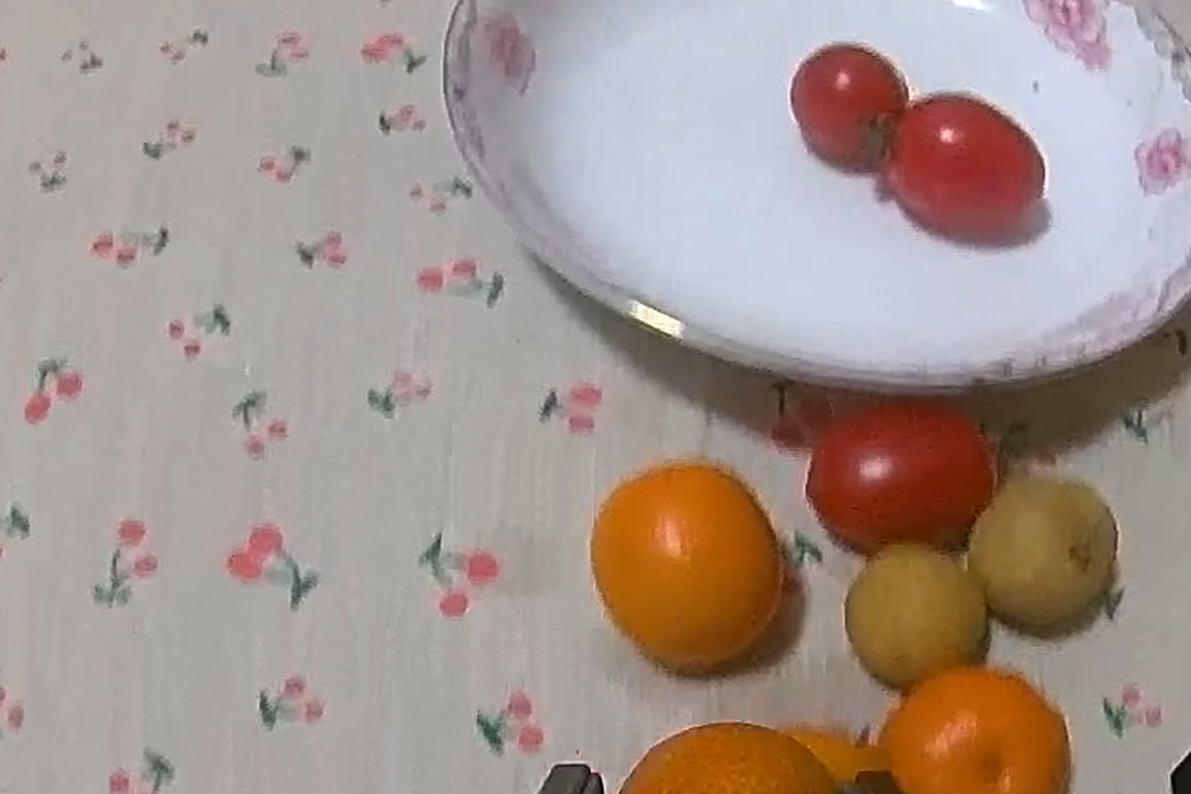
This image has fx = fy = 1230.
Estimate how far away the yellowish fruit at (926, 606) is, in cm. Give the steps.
Actual span ≈ 2.5 cm
Opposite edges: (847, 636), (978, 587)
Span in the image = √((978 − 847)² + (636 − 587)²) = 140 px
Depth = focal length × actual span ÷ span in the image = 1230 × 2.5 ÷ 140 = 22.0 cm
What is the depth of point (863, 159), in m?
0.279
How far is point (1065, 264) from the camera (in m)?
0.275
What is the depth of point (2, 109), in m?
0.277
